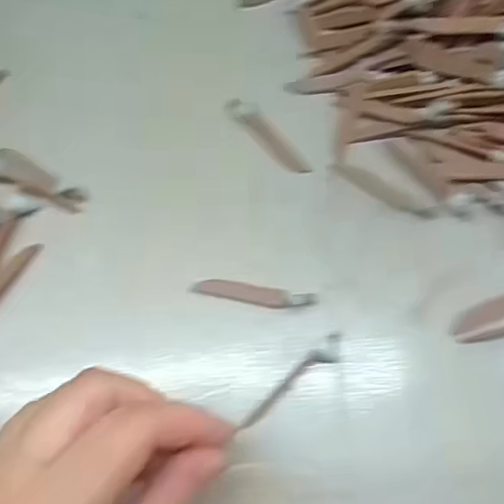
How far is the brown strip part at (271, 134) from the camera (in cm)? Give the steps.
Opposite edges: (230, 100), (304, 173)
Actual size ≈ 5.7 cm
Apparent size = √((304 - 230)² + (173 - 100)²) = 104 px
Focal length ≈ 520 px
Distance from the camera = focal length · actual size / apparent size = 520 · 5.7 / 104 = 28.5 cm
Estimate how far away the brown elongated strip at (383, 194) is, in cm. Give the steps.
Opposite edges: (334, 163), (431, 218)
Actual size ≈ 5.8 cm
Apparent size = √((431 - 334)² + (218 - 163)²) = 112 px
Distance from the camera = focal length · actual size / apparent size = 520 · 5.8 / 112 = 26.9 cm
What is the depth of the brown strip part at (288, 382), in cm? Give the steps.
Opposite edges: (237, 429), (340, 342)
Actual size ≈ 6.2 cm
Apparent size = √((340 - 237)² + (429 - 342)²) = 135 px
Distance from the camera = focal length · actual size / apparent size = 520 · 6.2 / 135 = 23.9 cm
